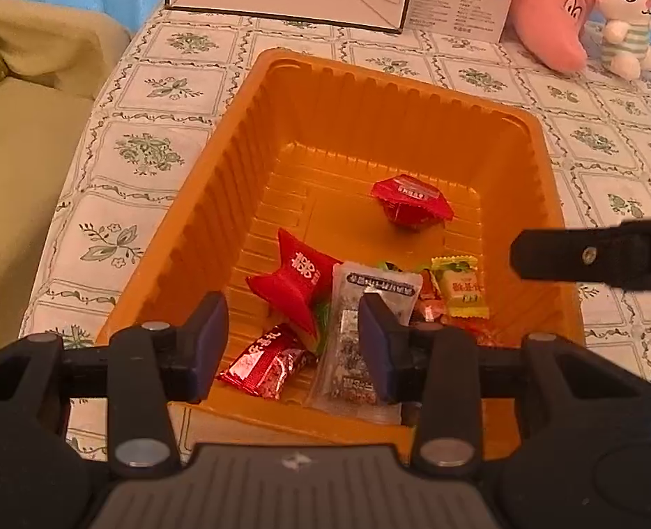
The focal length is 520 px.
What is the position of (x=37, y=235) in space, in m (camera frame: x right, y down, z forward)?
(-0.445, -0.032, 0.722)

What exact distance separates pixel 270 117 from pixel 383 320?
256 mm

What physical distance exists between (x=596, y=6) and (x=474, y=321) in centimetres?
51.3

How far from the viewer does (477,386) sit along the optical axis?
82 millimetres

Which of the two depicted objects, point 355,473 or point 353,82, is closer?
point 355,473

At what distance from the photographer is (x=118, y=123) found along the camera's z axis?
37.1 centimetres

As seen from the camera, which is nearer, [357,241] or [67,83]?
[357,241]

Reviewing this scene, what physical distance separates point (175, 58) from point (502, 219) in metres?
0.32

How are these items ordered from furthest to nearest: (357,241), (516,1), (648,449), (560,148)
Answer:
(516,1), (560,148), (357,241), (648,449)

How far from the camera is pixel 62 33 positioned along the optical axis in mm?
845

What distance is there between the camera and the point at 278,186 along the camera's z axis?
0.36m

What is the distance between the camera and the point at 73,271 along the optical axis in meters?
0.28

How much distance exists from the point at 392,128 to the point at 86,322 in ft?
0.81

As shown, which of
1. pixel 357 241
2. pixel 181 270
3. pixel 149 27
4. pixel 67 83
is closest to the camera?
pixel 181 270

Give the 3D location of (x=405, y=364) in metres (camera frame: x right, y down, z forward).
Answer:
(0.016, 0.020, 0.103)

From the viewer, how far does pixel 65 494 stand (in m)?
0.05

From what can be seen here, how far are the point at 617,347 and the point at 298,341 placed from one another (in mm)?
215

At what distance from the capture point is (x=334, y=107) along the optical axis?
367 mm

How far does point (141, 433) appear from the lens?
0.222 ft

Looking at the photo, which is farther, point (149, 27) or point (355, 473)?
point (149, 27)

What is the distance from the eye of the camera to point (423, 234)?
1.150 feet

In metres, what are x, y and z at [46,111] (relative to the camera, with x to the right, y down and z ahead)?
(-0.540, -0.279, 0.869)
